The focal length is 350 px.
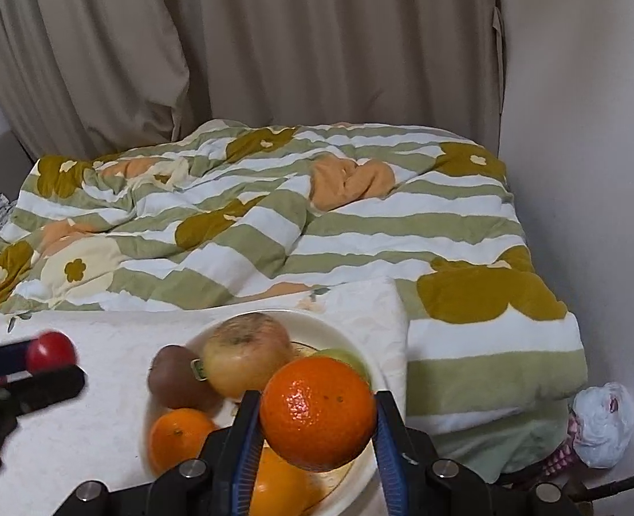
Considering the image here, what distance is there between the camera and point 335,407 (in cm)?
9.3

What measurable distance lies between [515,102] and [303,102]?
0.773 metres

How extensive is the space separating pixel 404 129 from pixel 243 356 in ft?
3.506

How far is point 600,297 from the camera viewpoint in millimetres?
558

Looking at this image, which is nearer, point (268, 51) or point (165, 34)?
point (165, 34)

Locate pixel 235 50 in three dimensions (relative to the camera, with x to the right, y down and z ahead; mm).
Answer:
(-294, -789, 1128)

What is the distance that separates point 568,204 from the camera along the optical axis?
2.252ft

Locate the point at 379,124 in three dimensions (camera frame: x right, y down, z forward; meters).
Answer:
(0.218, -0.476, 1.170)

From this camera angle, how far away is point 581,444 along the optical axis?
0.427 m

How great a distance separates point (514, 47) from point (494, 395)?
1.032m

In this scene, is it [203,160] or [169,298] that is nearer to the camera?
[169,298]

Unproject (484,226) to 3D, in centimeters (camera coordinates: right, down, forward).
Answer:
(35.0, -7.7, 68.0)

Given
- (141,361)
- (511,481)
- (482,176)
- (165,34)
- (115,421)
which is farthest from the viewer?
(165,34)

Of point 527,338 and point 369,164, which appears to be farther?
point 369,164

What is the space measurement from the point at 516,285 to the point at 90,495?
51.0 cm

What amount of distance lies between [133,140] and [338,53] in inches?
34.80

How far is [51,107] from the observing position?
1167 mm

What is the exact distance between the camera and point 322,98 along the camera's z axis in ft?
4.164

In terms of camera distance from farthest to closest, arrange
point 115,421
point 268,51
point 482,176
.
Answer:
point 268,51 → point 482,176 → point 115,421

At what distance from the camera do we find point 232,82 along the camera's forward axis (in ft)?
4.019

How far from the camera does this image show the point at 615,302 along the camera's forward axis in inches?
19.77

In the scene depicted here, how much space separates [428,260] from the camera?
1.968 ft

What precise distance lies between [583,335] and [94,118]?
5.938 ft
